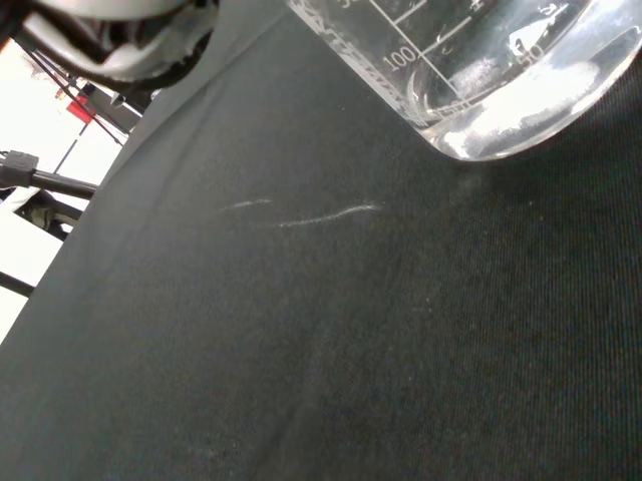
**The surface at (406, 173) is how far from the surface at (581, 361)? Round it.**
9 cm

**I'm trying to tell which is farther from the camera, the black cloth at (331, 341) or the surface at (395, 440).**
the black cloth at (331, 341)

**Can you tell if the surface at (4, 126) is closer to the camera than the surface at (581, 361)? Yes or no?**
no

